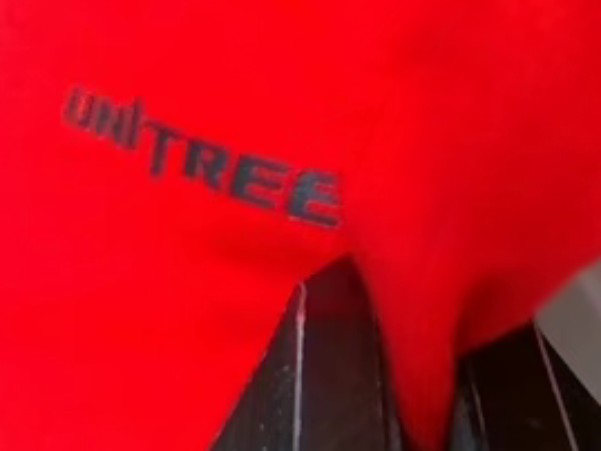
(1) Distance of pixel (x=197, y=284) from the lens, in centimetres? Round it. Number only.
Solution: 11
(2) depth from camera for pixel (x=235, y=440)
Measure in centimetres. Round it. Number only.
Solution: 7
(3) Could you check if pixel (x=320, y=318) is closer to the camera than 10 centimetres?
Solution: Yes.
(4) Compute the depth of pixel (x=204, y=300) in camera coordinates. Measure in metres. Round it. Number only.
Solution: 0.11
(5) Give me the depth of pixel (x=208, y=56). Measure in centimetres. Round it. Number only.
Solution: 11
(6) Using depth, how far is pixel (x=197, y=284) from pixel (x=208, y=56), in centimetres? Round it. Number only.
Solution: 3
